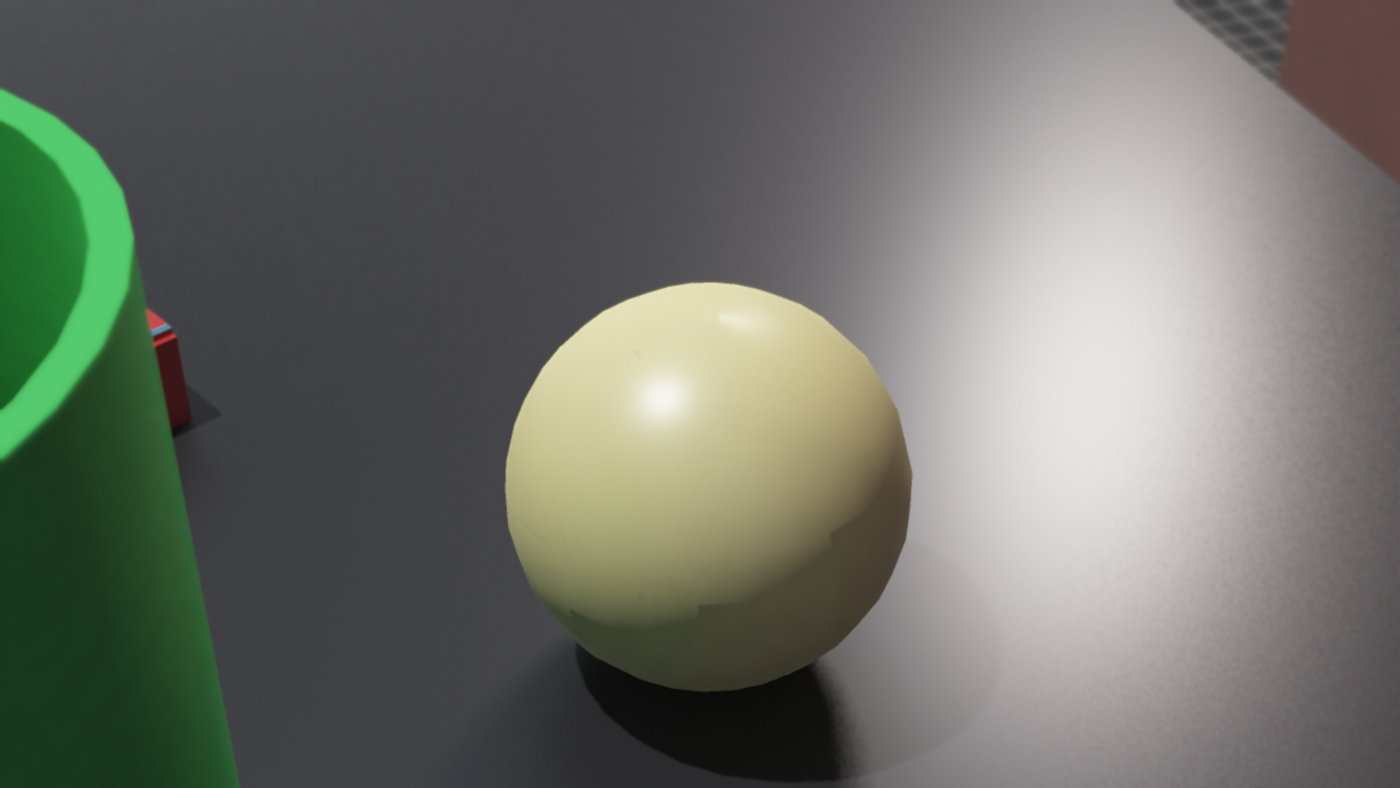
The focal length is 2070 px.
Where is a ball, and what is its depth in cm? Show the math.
Pixel: (708, 487)
Endpoints: (527, 395), (890, 577)
Span in the image = sqrt((890 - 527)^2 + (577 - 395)^2) = 406 px
Real span: about 4.5 cm
Distance from the camera = focal length * real span / span in the image = 2070 * 4.5 / 406 = 22.9 cm
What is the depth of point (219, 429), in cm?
28.6
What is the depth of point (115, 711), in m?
0.144
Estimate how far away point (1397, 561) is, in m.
0.261
